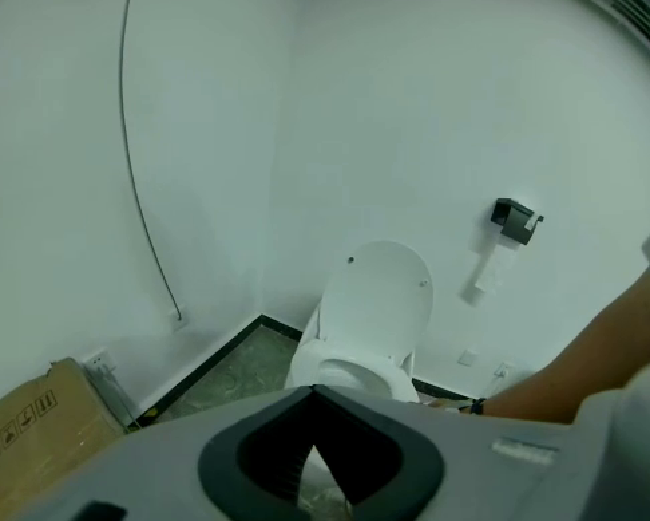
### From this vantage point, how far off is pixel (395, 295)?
I'd estimate 64 centimeters.

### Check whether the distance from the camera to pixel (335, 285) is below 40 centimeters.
no

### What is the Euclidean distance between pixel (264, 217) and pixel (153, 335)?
Straight line: 74 centimeters.

